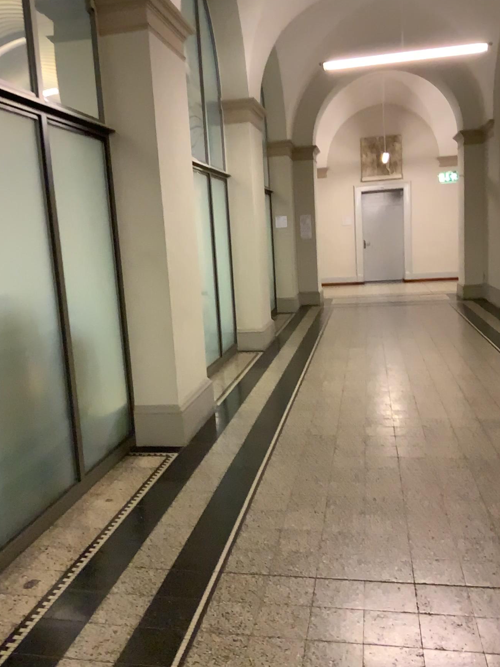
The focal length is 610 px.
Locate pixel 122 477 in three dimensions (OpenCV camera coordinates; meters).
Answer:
(-0.79, 0.89, 3.76)

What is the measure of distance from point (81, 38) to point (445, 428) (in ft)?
11.9

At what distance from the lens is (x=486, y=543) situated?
2.74 meters

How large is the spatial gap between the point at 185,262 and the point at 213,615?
270 cm

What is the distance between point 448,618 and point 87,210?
2.98 m

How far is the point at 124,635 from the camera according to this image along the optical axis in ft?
7.36

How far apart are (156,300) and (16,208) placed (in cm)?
134

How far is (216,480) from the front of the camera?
11.8 feet

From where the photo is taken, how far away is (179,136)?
175 inches

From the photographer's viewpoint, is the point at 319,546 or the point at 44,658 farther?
the point at 319,546

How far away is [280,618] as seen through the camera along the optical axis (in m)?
2.30

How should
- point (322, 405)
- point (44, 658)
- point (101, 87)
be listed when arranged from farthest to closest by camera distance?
point (322, 405) > point (101, 87) > point (44, 658)

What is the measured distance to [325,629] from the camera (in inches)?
87.6

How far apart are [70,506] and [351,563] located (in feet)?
5.21

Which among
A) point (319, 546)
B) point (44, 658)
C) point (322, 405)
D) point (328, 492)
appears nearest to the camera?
point (44, 658)

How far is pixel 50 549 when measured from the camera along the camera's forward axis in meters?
2.88

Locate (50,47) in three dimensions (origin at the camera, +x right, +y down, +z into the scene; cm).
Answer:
(-130, -186, 392)

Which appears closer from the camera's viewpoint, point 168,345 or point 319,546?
point 319,546

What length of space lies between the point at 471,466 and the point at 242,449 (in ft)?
4.71

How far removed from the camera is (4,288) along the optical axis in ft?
9.48

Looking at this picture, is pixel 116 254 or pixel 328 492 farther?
pixel 116 254

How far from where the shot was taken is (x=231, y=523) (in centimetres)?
306

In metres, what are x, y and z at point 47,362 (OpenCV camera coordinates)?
(-1.09, 0.16, 3.26)
